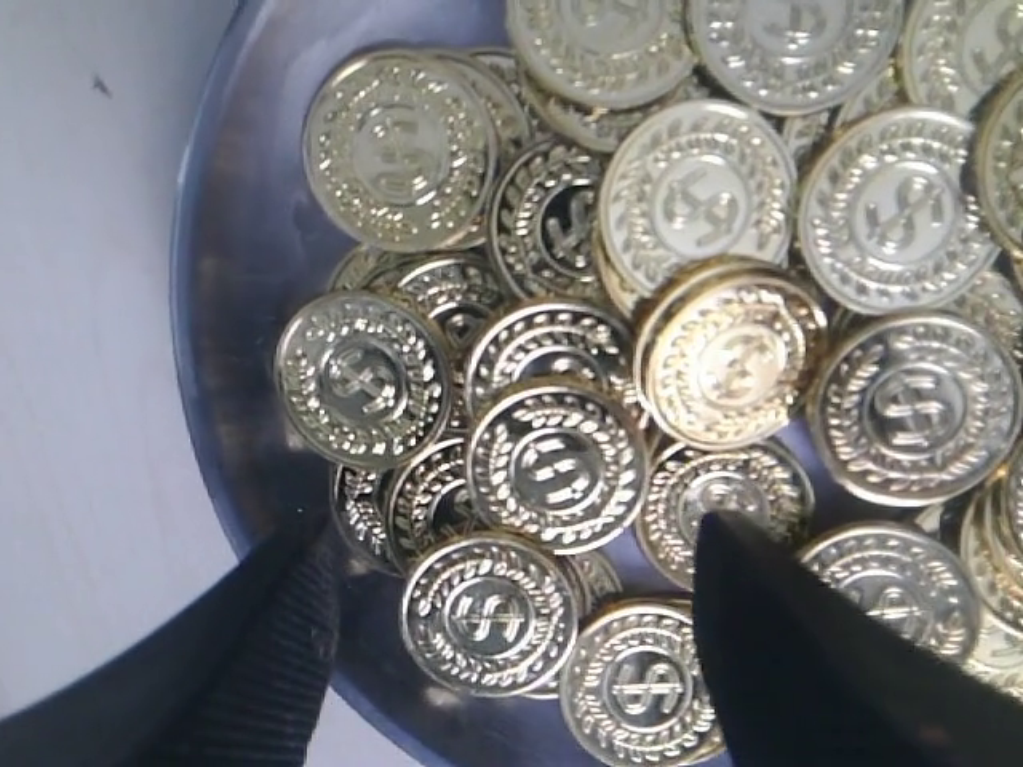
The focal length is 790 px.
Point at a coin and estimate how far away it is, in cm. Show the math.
Location: (488, 603)
Opposite edges: (402, 614), (577, 614)
Size in pixels = 577 - 402 = 175 px
Real size ≈ 3.4 cm
Distance from the camera = focal length · real size / size in pixels = 790 · 3.4 / 175 = 15.3 cm
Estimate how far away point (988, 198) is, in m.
0.130
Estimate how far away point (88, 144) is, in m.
0.151
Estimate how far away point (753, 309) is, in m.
0.135
